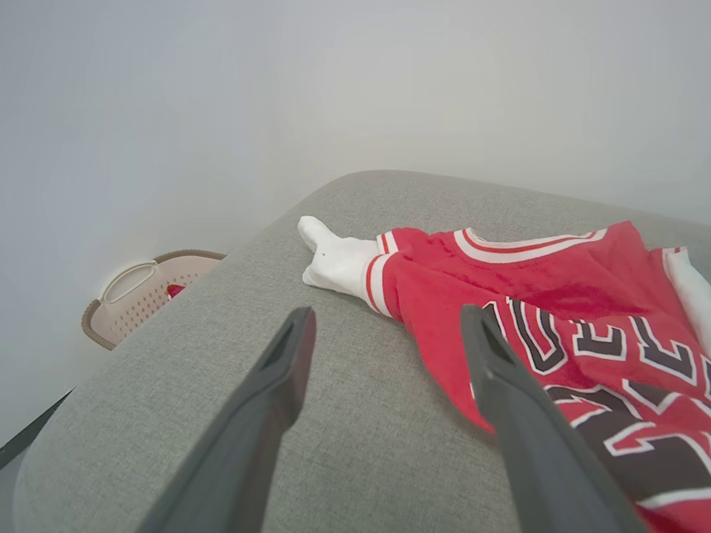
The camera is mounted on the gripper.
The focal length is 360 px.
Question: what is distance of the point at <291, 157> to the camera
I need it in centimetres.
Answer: 78.7 centimetres

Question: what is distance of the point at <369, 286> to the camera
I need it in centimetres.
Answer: 25.7 centimetres

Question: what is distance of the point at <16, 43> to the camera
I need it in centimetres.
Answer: 48.3 centimetres

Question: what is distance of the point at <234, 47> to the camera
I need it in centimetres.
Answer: 68.5 centimetres

